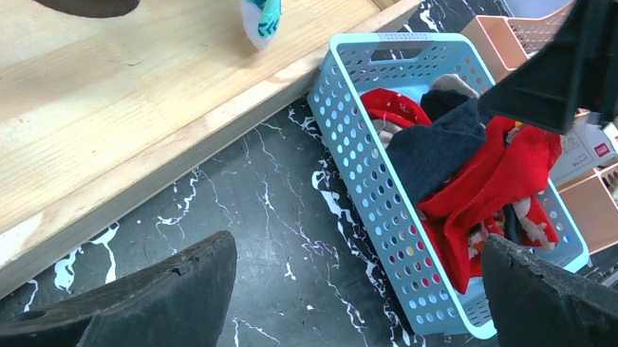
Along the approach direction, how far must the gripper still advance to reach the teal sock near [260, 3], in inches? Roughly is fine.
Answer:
12in forward.
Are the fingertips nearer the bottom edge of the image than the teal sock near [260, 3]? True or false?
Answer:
True.
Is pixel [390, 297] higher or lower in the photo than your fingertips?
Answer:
Lower.
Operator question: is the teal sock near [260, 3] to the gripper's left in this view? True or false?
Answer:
True
